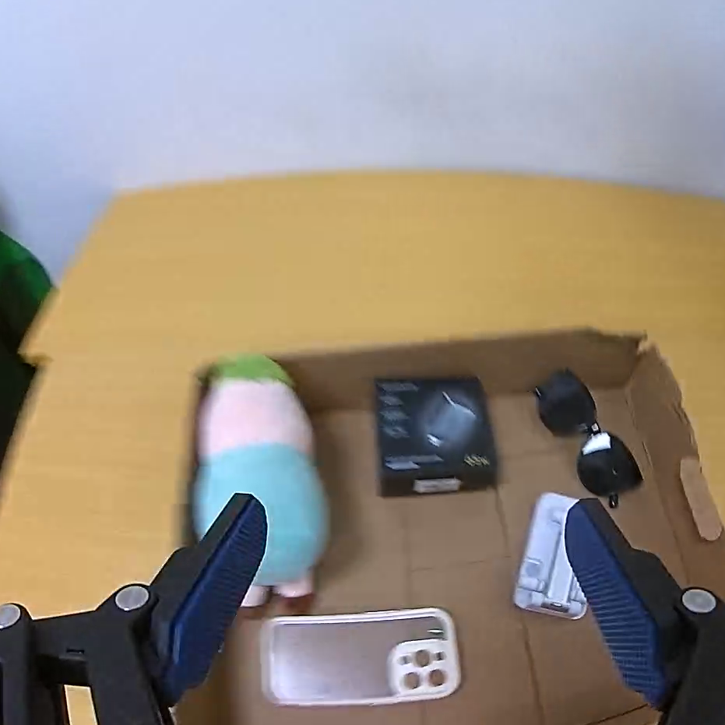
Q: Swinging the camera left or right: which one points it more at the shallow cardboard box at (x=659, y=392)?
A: right
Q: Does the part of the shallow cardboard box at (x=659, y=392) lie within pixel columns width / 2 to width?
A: yes
